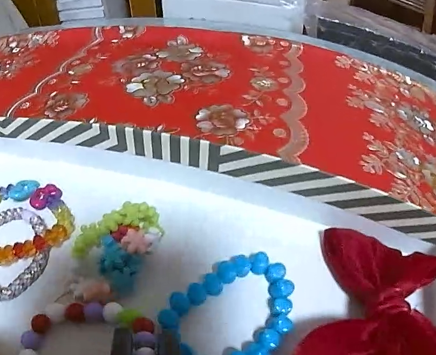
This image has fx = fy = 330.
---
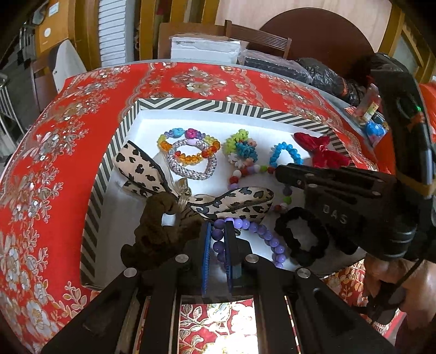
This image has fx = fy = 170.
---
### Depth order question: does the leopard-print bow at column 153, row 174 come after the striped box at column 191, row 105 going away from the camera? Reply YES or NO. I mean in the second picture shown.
NO

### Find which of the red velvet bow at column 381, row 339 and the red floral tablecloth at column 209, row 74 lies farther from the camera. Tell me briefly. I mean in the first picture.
The red floral tablecloth.

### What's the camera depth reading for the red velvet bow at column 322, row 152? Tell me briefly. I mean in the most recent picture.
Depth: 22.1 cm.

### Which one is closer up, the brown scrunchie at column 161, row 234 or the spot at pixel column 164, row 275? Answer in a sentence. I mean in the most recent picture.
The spot at pixel column 164, row 275 is closer to the camera.

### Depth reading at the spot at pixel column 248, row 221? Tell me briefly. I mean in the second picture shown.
14.4 cm or so.

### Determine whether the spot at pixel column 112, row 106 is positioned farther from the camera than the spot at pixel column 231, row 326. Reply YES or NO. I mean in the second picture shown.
YES

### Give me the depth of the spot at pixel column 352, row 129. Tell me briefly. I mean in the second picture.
About 35.9 cm.

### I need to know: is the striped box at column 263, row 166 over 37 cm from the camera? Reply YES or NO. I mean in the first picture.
NO

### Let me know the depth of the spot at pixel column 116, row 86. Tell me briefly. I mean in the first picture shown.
30.7 cm or so.

